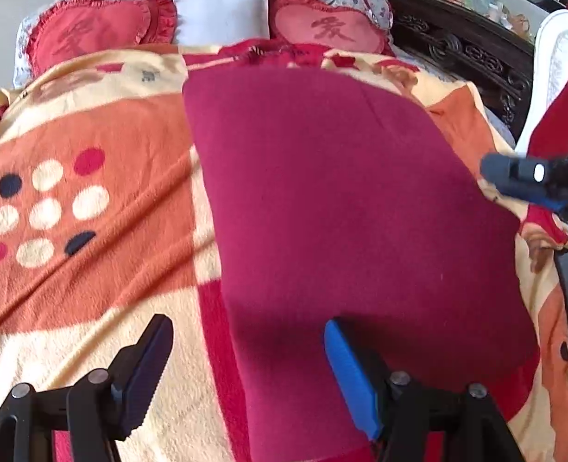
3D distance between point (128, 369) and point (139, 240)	14.6 centimeters
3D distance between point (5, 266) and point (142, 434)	18.8 centimeters
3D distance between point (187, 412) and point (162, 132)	22.7 centimeters
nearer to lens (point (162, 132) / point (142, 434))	point (142, 434)
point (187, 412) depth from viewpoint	13.2 centimeters
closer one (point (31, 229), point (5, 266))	point (5, 266)
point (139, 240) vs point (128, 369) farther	point (139, 240)
